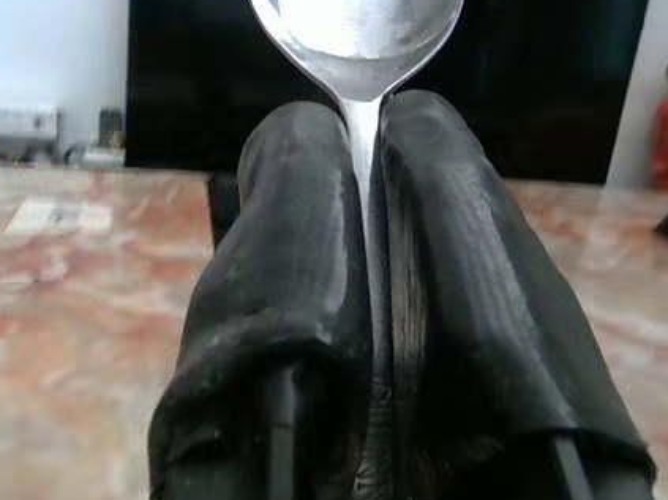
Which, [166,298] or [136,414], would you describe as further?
[166,298]

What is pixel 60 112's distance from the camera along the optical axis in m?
1.25

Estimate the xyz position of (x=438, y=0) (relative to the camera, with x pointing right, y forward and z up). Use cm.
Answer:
(1.9, 11.1, 4.5)

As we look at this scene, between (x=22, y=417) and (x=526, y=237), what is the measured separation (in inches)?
15.45

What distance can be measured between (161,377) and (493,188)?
403 mm

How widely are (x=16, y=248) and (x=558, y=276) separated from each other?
0.63 m

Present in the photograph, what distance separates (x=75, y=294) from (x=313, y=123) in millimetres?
499

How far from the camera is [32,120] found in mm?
1227

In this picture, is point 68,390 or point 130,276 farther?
point 130,276

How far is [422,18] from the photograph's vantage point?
0.11 meters

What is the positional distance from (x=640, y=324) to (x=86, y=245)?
1.771 feet

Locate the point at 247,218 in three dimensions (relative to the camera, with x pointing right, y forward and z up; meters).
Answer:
(-0.010, 0.071, 0.004)

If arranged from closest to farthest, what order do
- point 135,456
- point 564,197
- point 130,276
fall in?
1. point 135,456
2. point 130,276
3. point 564,197

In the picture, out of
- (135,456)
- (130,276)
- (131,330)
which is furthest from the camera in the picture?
(130,276)

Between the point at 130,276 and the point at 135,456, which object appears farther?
the point at 130,276

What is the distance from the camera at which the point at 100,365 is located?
44.4cm

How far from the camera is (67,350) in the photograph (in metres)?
0.46

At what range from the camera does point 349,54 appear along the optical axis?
4.29 inches

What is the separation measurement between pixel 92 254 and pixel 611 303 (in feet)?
1.68

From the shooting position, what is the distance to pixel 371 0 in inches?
4.31

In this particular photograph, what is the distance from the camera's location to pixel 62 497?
33.4 centimetres

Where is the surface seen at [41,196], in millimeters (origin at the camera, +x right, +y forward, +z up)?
(-349, 748, 65)

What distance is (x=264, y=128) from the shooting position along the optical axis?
0.296 ft
